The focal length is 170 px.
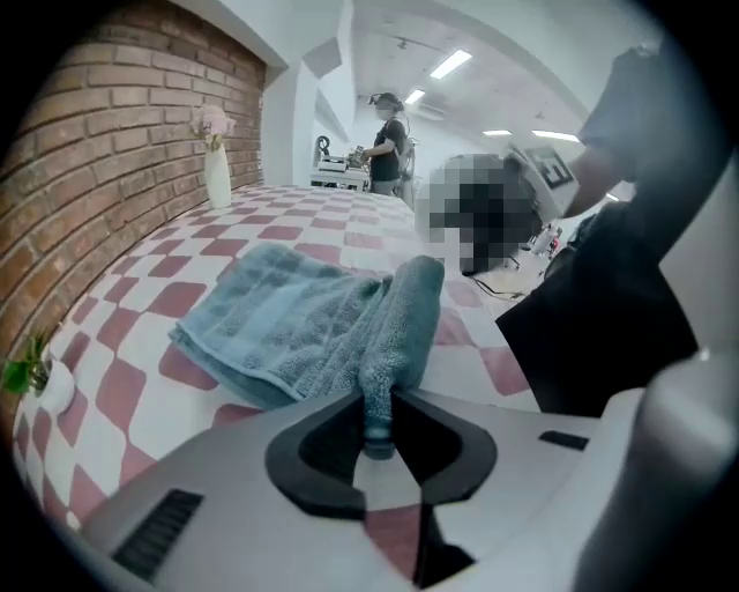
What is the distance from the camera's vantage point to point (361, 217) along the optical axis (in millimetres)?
460

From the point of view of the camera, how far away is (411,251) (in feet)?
1.159

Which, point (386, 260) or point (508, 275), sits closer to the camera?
point (386, 260)

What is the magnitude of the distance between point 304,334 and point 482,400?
7.34 inches

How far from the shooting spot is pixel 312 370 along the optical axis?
0.430ft

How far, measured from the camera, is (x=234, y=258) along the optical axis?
0.237 metres

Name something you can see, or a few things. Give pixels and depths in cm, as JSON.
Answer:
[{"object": "towel", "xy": [304, 324], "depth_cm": 15.2}]

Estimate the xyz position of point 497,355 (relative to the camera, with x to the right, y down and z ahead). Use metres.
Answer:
(0.159, 0.072, 0.191)

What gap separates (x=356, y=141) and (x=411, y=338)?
5.644 meters

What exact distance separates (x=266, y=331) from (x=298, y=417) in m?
0.108

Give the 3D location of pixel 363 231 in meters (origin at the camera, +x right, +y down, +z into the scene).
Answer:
(-0.024, -0.156, 0.386)

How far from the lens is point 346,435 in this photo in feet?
0.246

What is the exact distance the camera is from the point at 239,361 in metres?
0.129

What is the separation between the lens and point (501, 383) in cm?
16.2

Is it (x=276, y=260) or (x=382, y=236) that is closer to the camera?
(x=276, y=260)

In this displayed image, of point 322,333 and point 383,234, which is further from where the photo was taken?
point 383,234

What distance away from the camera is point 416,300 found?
0.132 meters

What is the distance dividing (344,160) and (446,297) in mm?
1878
